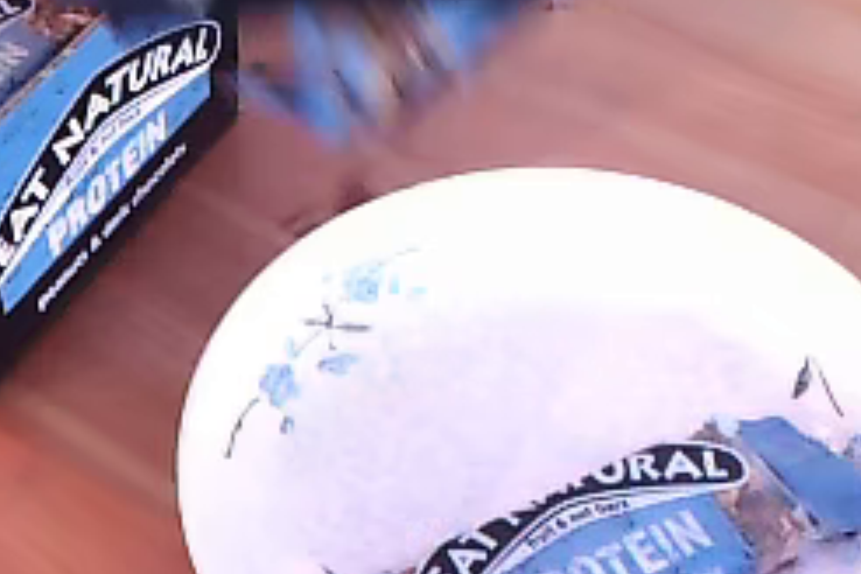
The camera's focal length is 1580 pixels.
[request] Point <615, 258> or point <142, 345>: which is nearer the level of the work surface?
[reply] point <142, 345>
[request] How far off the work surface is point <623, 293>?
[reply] about 1.6 cm
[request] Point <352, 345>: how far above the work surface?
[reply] about 1.5 cm
